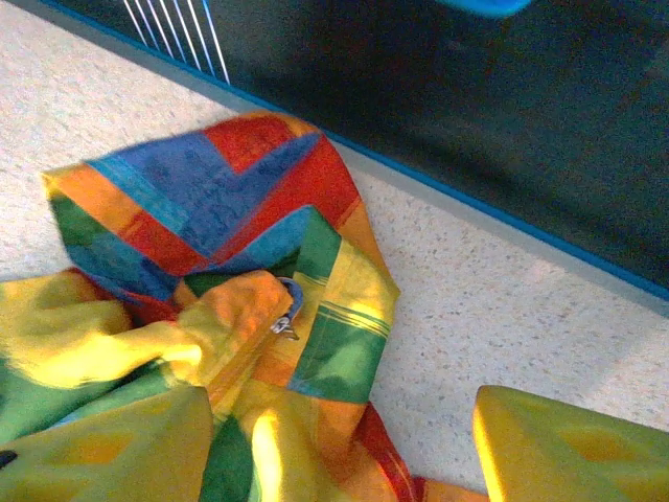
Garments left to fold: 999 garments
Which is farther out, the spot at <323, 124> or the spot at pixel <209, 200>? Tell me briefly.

The spot at <323, 124>, by depth.

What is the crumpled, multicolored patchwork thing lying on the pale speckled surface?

A piece of colorful fabric

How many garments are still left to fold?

There are 999 garments left to fold.

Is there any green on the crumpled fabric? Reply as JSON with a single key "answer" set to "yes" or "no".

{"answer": "yes"}

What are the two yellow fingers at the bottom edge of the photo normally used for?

They are used to grip and pick up objects.

